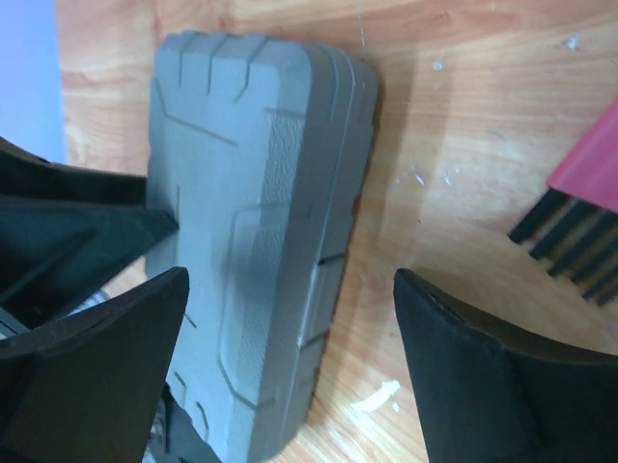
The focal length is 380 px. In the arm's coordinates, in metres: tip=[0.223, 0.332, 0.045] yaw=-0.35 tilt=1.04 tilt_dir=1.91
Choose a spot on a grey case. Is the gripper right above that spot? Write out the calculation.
Grey case: at (263, 130)
Where the gripper would land: (289, 278)
Gap right in the image ≈ 0.008 m (measured in the arm's xy plane; from this camera angle, the point appears left of the landing spot)
Gap up in the image ≈ 0.055 m
Image right, in the arm's axes = (cos(yaw), sin(yaw)) = (cos(-0.35), sin(-0.35)) = (0.939, -0.343)
Image up, in the arm's axes = (-sin(yaw), cos(yaw)) = (0.343, 0.939)
Move = gap right · image right + gap up · image up = 0.008 · (0.939, -0.343) + 0.055 · (0.343, 0.939) = (0.026, 0.049) m
Goal = tip + move = (0.223, 0.332) + (0.026, 0.049) = (0.249, 0.381) m
Length of the move = √(0.026² + 0.049²) = 0.055 m
Lined up (within 0.02 m)? 0.055 ≥ 0.02, so no
